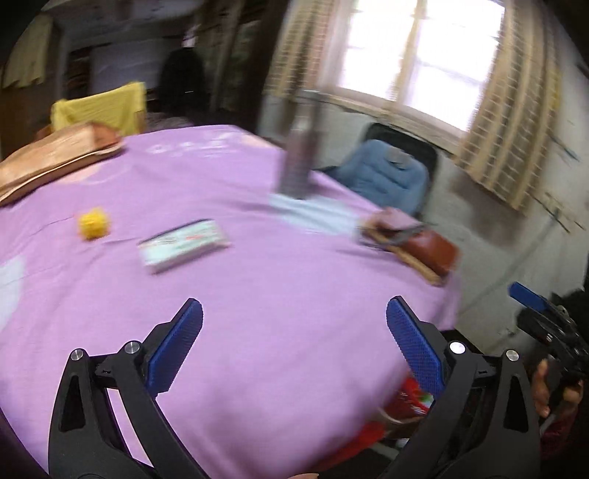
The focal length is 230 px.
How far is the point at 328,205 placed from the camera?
0.44 m

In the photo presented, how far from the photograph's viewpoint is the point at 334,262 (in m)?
0.31

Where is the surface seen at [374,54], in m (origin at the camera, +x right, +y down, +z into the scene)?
(0.503, -1.141, 1.021)

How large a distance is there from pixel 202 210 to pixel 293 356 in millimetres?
264

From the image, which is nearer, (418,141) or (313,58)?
(418,141)

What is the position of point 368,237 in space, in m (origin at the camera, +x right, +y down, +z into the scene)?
(0.124, 0.003, 0.371)

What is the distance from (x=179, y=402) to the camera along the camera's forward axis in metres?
0.13

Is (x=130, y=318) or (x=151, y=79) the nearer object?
(x=130, y=318)

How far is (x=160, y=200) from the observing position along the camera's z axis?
346 mm

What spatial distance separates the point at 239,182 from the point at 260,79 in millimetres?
1604

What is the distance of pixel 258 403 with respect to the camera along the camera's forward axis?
148mm

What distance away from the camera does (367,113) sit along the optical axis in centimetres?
110.3

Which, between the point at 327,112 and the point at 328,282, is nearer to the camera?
the point at 328,282

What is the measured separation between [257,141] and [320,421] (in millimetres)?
727

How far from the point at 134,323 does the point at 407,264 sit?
38.0cm

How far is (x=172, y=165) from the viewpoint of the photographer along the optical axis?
46.4 cm

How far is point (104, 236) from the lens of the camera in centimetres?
24.9

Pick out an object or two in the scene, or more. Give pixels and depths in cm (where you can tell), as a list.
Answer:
- red bin (409,402)
- crumpled yellow ball (94,222)
- brown leather book (423,246): 30.9 cm
- grey metal bottle (300,161): 39.9 cm
- purple tablecloth (258,295): 24.5 cm
- tan folded cloth (55,154)
